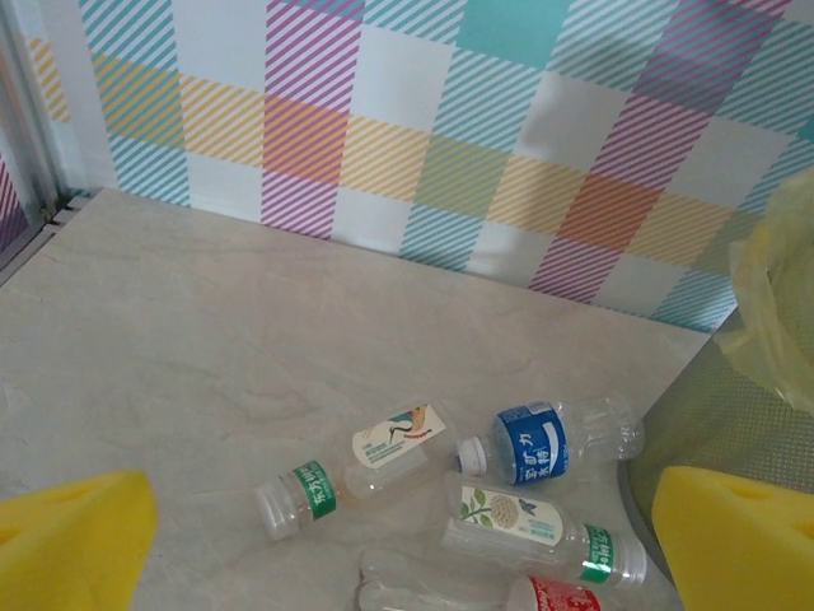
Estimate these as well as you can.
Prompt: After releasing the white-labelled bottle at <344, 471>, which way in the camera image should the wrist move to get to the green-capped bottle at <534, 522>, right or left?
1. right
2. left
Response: 1.

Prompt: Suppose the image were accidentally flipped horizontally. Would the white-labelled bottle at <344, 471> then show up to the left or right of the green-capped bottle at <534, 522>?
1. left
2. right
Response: 2.

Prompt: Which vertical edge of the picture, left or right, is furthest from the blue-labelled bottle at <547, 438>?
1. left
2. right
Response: 1.

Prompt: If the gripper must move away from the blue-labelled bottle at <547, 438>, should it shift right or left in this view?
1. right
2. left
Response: 2.

